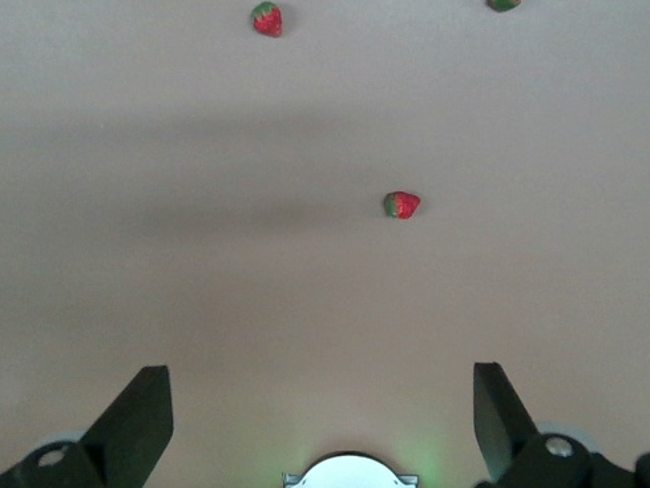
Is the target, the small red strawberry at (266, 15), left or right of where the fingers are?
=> left
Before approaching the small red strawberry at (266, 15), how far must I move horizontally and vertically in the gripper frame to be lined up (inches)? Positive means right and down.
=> [-3, -7]
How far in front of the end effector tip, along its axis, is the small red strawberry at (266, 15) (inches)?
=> 15
